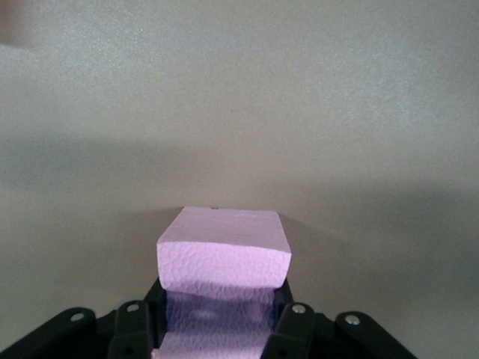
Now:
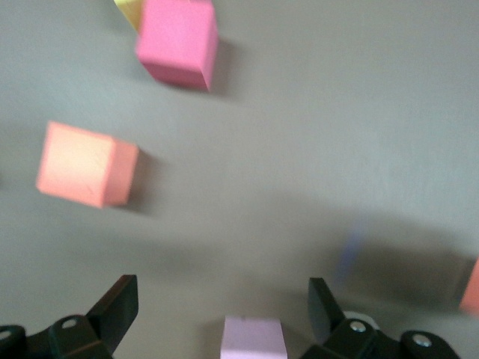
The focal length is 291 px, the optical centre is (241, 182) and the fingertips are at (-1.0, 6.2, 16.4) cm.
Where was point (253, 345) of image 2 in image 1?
[224, 235]
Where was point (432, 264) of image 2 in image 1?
out of view
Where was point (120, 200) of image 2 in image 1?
out of view
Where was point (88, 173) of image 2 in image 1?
out of view
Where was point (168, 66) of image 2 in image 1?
out of view
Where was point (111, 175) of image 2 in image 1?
out of view
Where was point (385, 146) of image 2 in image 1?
out of view
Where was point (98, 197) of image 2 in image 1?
out of view
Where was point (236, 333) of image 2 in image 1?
[197, 221]
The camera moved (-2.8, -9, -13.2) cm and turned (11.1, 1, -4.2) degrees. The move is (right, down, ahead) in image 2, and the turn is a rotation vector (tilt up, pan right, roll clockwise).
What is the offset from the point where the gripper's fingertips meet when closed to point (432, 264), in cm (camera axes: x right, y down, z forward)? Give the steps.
Match in image 1: out of view, so can't triangulate
Depth by eye ≈ 31.3 cm
Right of the camera ≈ 20.7 cm
Down from the camera ≈ 8.9 cm
From the fingertips = (right, down, depth) − fingertips = (20.7, 8.9, 31.3) − (-1.0, 6.2, 16.4) = (21.7, 2.7, 14.9) cm
Between the fingers? no
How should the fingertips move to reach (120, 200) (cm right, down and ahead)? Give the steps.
Match in image 1: out of view, so can't triangulate
Depth by eye ≈ 29.7 cm
Right of the camera ≈ -12.5 cm
Down from the camera ≈ 1.9 cm
From the fingertips = (right, down, depth) − fingertips = (-12.5, 1.9, 29.7) − (-1.0, 6.2, 16.4) = (-11.5, -4.3, 13.3) cm
Between the fingers? no
